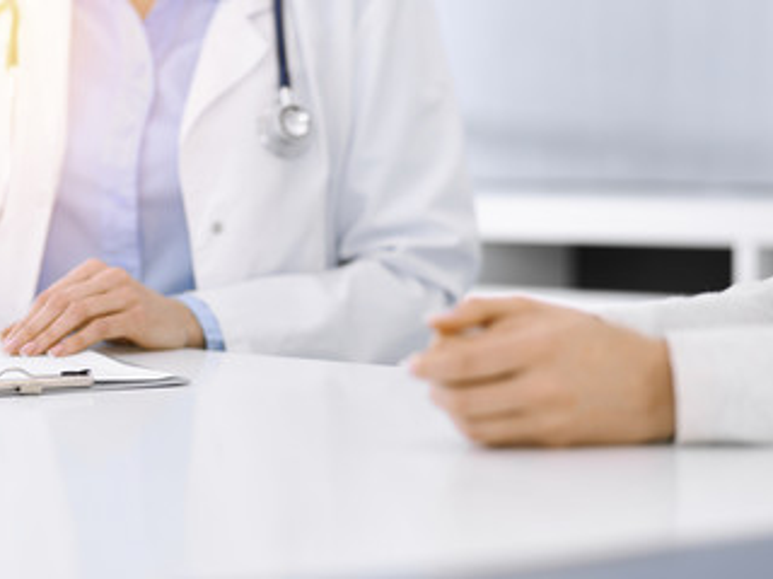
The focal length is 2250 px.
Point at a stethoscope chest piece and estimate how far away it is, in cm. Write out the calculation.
Location: (286, 126)
Endpoints: (286, 155), (288, 90)
Size in pixels = sqrt((288 - 286)^2 + (155 - 90)^2) = 65 px
Actual size: about 6.4 cm
Depth = focal length * actual size / size in pixels = 2250 * 6.4 / 65 = 221.5 cm
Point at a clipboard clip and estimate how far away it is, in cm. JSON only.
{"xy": [20, 382], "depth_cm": 161.8}
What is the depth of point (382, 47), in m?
2.27
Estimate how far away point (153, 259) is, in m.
2.29
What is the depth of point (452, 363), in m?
1.33
